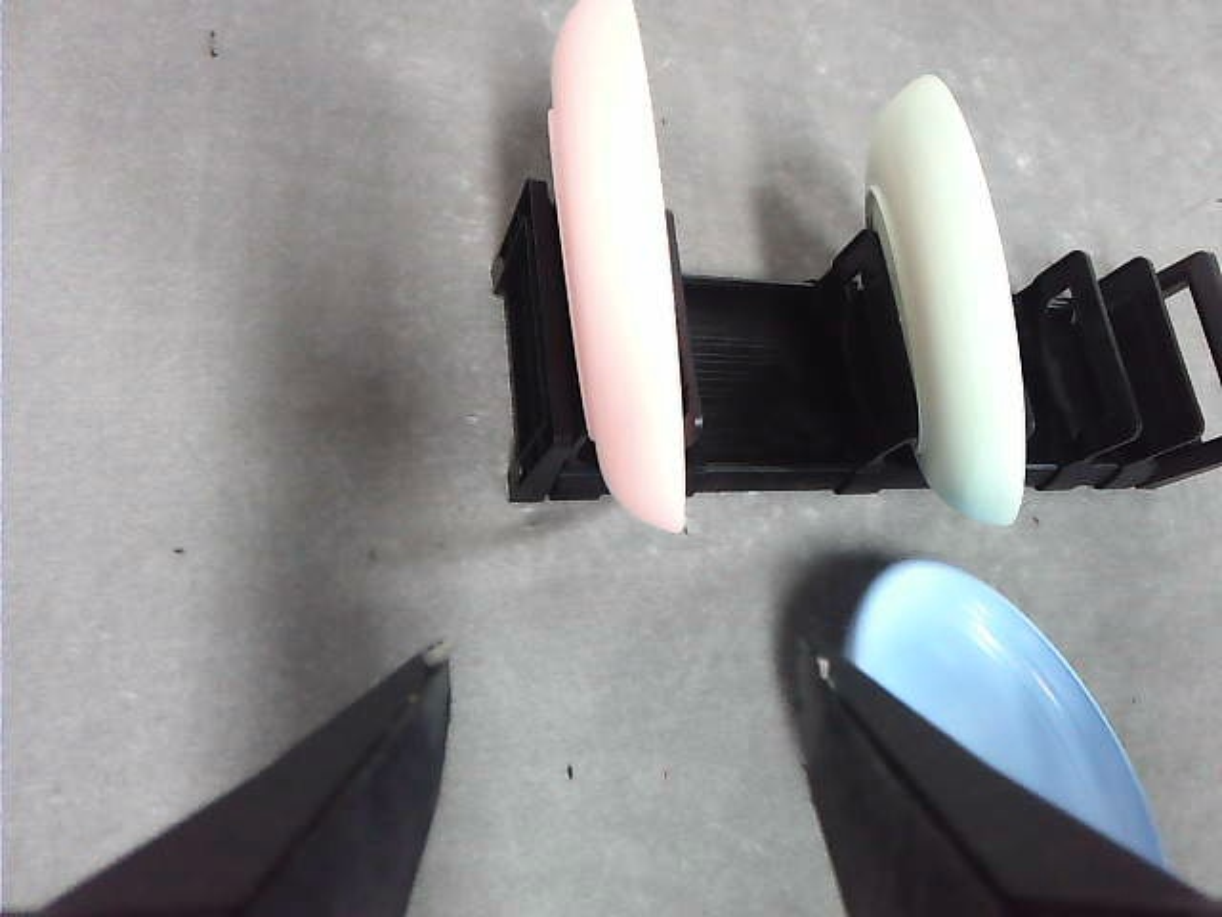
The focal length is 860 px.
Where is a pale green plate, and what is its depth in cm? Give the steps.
Position in the image: (944, 287)
Opposite edges: (904, 89), (996, 525)
Size in the image = √((996 - 904)² + (525 - 89)²) = 446 px
Physical size ≈ 17.5 cm
Depth = focal length × physical size / size in the image = 860 × 17.5 / 446 = 33.7 cm
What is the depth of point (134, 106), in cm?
39.9
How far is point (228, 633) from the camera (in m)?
0.34
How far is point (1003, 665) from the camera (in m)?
0.44
